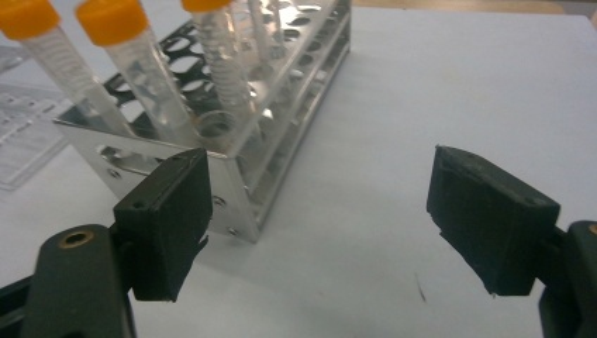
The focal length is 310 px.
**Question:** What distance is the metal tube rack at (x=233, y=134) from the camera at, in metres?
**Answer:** 0.137 metres

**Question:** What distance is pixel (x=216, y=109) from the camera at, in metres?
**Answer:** 0.150 metres

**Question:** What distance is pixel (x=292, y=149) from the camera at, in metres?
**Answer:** 0.216 metres

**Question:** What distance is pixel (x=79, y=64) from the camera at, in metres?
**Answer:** 0.140 metres

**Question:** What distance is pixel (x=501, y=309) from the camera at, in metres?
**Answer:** 0.147 metres

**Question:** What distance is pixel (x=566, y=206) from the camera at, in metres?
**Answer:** 0.181 metres

